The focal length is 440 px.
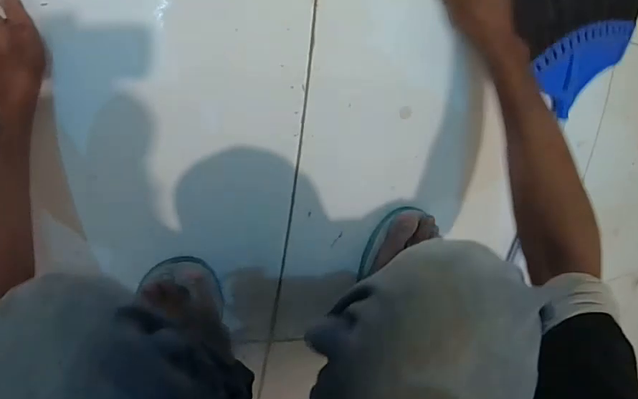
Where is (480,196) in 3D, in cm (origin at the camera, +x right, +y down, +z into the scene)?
(22.6, 0.2, 59.0)

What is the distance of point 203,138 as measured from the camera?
1.488 ft

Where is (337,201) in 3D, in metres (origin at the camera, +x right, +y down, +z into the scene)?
(0.023, 0.003, 0.536)

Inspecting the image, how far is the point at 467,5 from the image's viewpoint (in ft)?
1.387

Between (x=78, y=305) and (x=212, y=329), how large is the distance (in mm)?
385

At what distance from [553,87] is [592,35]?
0.098 m

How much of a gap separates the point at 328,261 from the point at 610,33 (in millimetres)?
521

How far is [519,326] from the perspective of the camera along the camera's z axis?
0.568ft

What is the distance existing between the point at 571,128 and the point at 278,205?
1.456 feet

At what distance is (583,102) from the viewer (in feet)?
1.841

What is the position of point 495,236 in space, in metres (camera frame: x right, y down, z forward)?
(0.258, 0.061, 0.608)

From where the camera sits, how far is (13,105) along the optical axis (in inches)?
12.58

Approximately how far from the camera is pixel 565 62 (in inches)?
19.88

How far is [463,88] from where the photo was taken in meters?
0.504

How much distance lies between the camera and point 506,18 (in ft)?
1.356

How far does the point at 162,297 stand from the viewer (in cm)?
51.1
